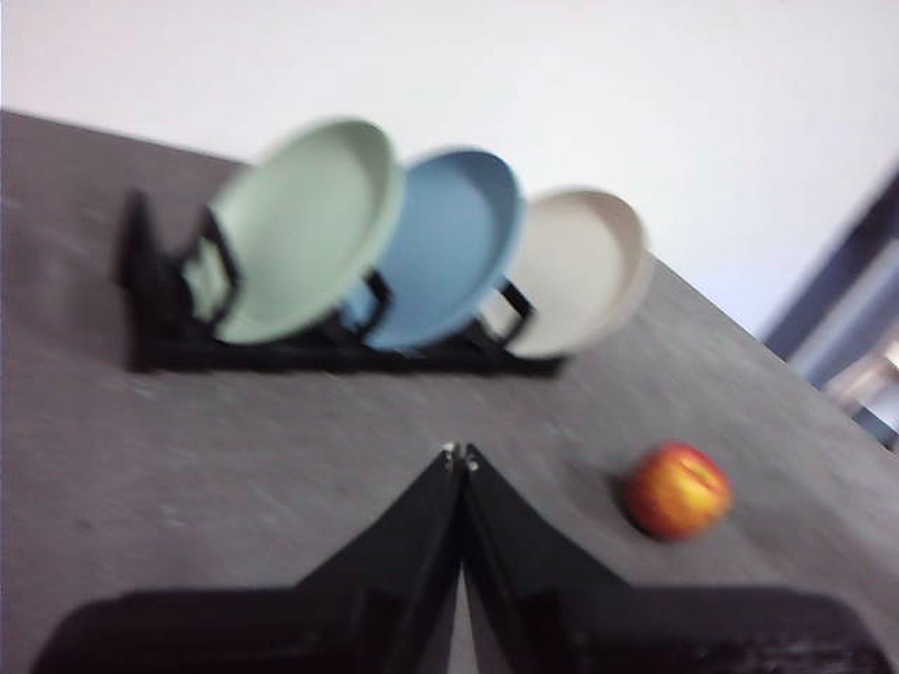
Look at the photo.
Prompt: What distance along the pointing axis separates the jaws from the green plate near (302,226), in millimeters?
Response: 390

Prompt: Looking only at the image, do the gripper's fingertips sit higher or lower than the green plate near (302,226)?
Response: lower

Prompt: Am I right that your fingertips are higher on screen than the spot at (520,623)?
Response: yes

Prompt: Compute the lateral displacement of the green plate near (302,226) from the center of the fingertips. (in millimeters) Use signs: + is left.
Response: 125

